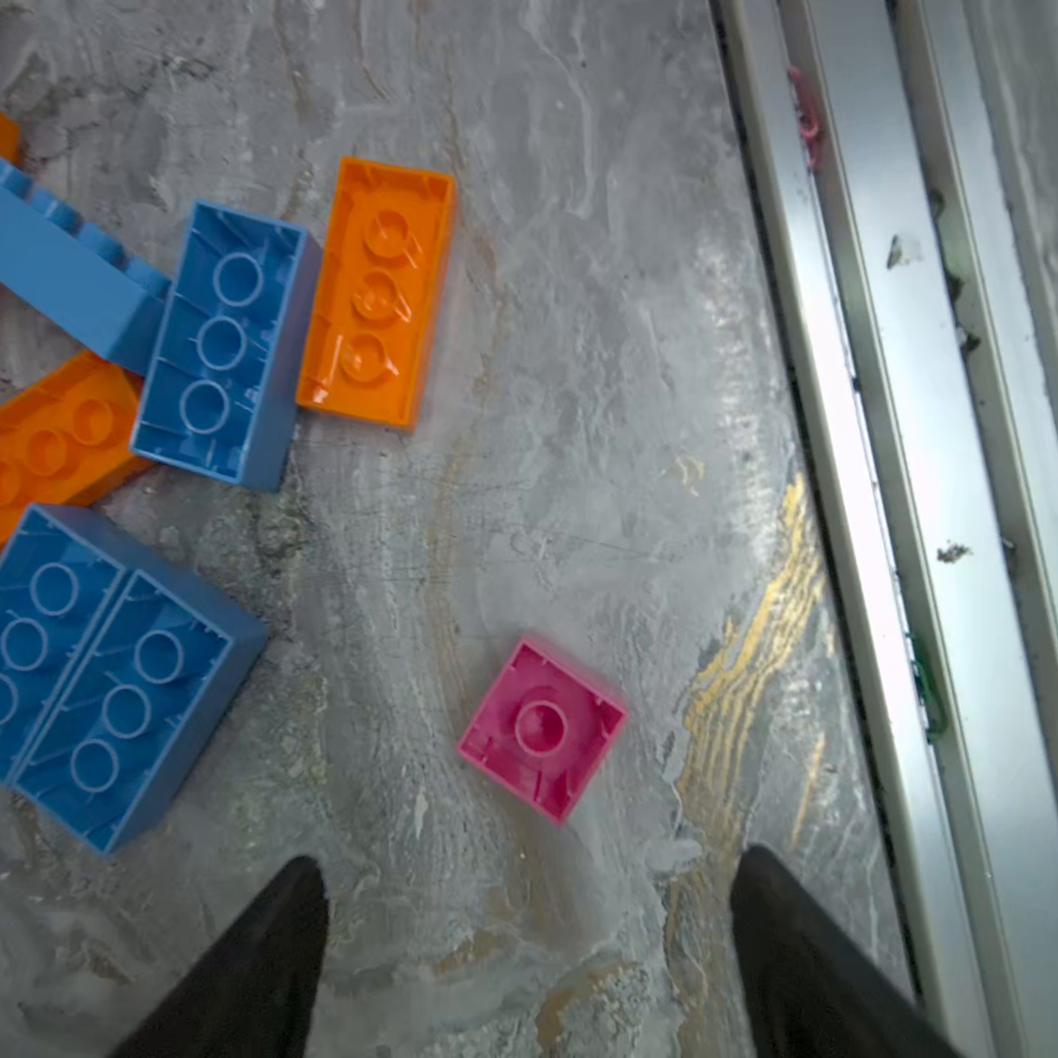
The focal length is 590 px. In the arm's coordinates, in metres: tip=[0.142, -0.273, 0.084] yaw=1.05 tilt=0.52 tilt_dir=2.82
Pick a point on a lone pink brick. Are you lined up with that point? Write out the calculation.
Lone pink brick: at (541, 728)
Going straight down, the gripper lands at: (544, 774)
Error right in the image ≈ 0.000 m
Error up in the image ≈ 0.010 m
Image right, in the arm's axes = (cos(yaw), sin(yaw)) = (cos(1.05), sin(1.05)) = (0.498, 0.867)
Image up, in the arm's axes = (-sin(yaw), cos(yaw)) = (-0.867, 0.498)
Move = error right × image right + error up × image up = 0.000 × (0.498, 0.867) + 0.010 × (-0.867, 0.498) = (-0.009, 0.005) m
New position = tip + move = (0.142, -0.273) + (-0.009, 0.005) = (0.133, -0.268) m
Length of the move = √((-0.009)² + 0.005²) = 0.010 m
Lined up (within 0.02 m)? 0.010 < 0.02, so yes
